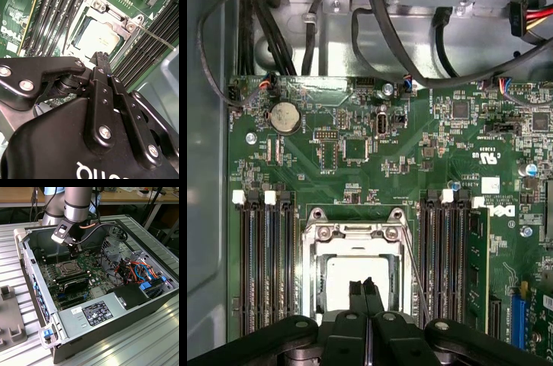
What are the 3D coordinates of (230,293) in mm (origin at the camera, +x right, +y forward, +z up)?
(-97, 200, -77)

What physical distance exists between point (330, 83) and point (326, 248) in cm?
11.4

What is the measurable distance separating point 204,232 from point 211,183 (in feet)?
0.102

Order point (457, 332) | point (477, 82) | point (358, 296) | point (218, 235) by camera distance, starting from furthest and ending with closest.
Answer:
point (477, 82), point (218, 235), point (358, 296), point (457, 332)

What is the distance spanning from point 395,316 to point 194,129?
14.2cm

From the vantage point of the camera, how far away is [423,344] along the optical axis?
9.2 cm

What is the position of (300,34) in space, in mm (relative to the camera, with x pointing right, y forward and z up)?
(-53, 226, 112)

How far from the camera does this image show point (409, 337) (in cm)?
9.8

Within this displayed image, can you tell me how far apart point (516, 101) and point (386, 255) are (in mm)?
134

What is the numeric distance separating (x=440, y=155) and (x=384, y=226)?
0.064 metres

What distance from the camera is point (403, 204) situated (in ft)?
0.704

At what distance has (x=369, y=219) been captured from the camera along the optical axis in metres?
0.212

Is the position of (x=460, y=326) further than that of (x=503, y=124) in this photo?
No

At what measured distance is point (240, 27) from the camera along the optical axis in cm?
21.7

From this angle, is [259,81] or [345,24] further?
[345,24]

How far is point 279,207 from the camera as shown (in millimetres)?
197

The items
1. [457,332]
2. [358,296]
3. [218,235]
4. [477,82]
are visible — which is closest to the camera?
[457,332]

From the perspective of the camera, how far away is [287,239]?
202 mm

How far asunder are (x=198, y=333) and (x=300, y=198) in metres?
0.101

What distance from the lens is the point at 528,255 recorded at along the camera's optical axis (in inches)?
8.81

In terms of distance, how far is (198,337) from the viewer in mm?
164

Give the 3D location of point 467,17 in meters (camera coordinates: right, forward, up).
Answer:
(0.073, 0.235, 0.125)

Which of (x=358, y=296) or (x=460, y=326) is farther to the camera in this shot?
(x=358, y=296)
